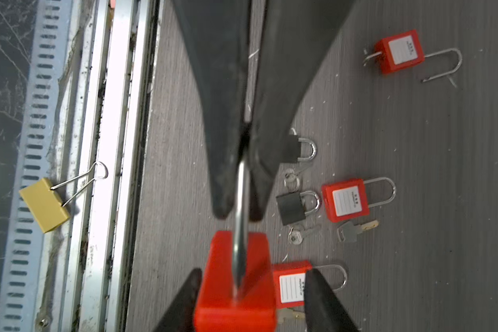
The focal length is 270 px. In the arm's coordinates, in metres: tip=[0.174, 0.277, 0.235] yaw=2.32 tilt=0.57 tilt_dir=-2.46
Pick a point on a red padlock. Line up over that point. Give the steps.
Red padlock: pixel (235, 296)
Going straight down, the gripper lands at: (253, 281)
Offset right in the picture ≈ -0.006 m
Offset up in the picture ≈ 0.005 m, after correcting for the viewing angle (in raw pixels, the point is below the landing spot)
Picture right, in the arm's axes = (cos(yaw), sin(yaw)) = (cos(2.32), sin(2.32)) = (-0.681, 0.732)
Picture up, in the arm's axes = (-sin(yaw), cos(yaw)) = (-0.732, -0.681)
Move = offset right × picture right + offset up × picture up = -0.006 × (-0.681, 0.732) + 0.005 × (-0.732, -0.681) = (0.000, -0.008) m
New position = tip + move = (0.174, 0.277) + (0.000, -0.008) = (0.174, 0.269) m
Distance to move = √(0.000² + (-0.008)²) = 0.008 m
Lined up already (within 0.02 m)? 0.008 < 0.02, so yes
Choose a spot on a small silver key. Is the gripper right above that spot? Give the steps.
Small silver key: pixel (298, 234)
Going straight down, the gripper lands at: (253, 281)
Offset right in the picture ≈ 0.064 m
Offset up in the picture ≈ -0.044 m, after correcting for the viewing angle (in raw pixels, the point is above the landing spot)
Picture right, in the arm's axes = (cos(yaw), sin(yaw)) = (cos(2.32), sin(2.32)) = (-0.681, 0.732)
Picture up, in the arm's axes = (-sin(yaw), cos(yaw)) = (-0.732, -0.681)
Move = offset right × picture right + offset up × picture up = 0.064 × (-0.681, 0.732) + (-0.044) × (-0.732, -0.681) = (-0.011, 0.077) m
New position = tip + move = (0.174, 0.277) + (-0.011, 0.077) = (0.163, 0.354) m
Distance to move = √((-0.011)² + 0.077²) = 0.078 m
Lined up (within 0.02 m)? 0.078 ≥ 0.02, so no
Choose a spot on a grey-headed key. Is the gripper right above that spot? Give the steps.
Grey-headed key: pixel (355, 229)
Going straight down, the gripper lands at: (253, 281)
Offset right in the picture ≈ 0.135 m
Offset up in the picture ≈ -0.040 m, after correcting for the viewing angle (in raw pixels, the point is above the landing spot)
Picture right, in the arm's axes = (cos(yaw), sin(yaw)) = (cos(2.32), sin(2.32)) = (-0.681, 0.732)
Picture up, in the arm's axes = (-sin(yaw), cos(yaw)) = (-0.732, -0.681)
Move = offset right × picture right + offset up × picture up = 0.135 × (-0.681, 0.732) + (-0.040) × (-0.732, -0.681) = (-0.063, 0.126) m
New position = tip + move = (0.174, 0.277) + (-0.063, 0.126) = (0.111, 0.403) m
Distance to move = √((-0.063)² + 0.126²) = 0.141 m
Lined up (within 0.02 m)? 0.141 ≥ 0.02, so no
